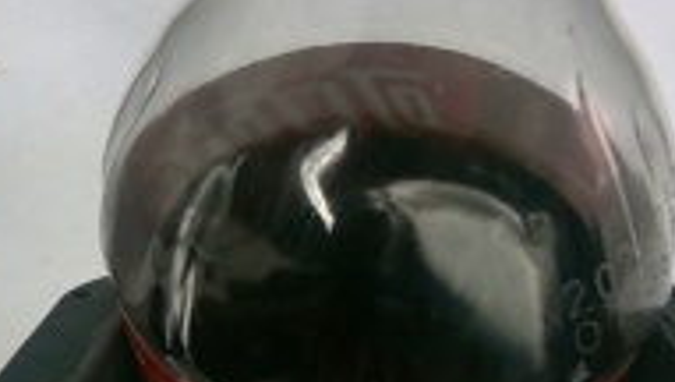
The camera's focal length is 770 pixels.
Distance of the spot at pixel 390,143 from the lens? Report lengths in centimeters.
7.0 centimetres.
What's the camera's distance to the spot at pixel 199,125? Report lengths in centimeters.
7.5 centimetres.
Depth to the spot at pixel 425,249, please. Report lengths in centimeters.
6.9 centimetres.
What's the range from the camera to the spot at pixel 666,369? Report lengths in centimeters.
8.9 centimetres.
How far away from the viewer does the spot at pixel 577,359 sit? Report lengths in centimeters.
7.5 centimetres.
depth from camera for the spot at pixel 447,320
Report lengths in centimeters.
7.0 centimetres.
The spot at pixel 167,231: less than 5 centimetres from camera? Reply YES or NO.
NO.
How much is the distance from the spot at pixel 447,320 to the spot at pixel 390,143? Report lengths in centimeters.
1.7 centimetres.
